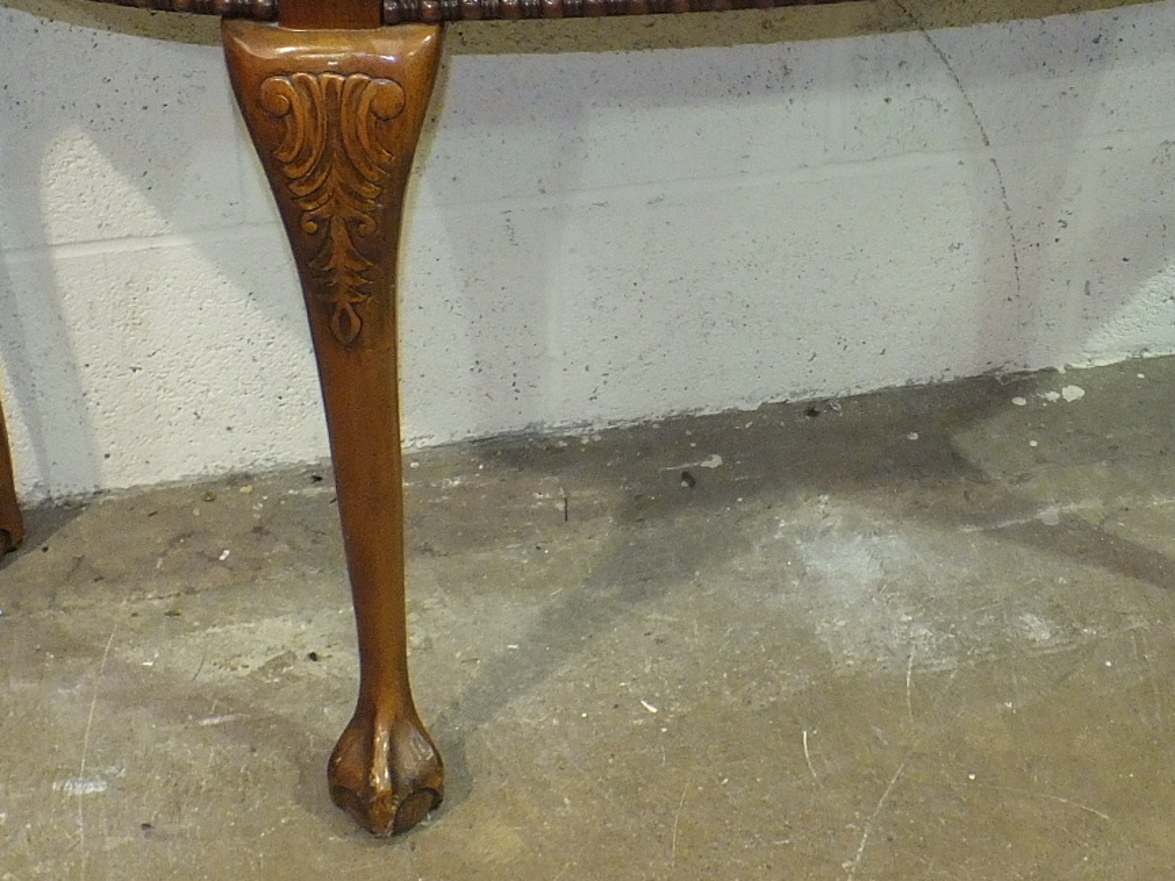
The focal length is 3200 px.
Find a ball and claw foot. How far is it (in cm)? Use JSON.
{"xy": [385, 771], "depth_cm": 232.1}
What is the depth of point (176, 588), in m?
2.600
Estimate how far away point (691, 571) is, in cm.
261.6
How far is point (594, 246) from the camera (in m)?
2.685
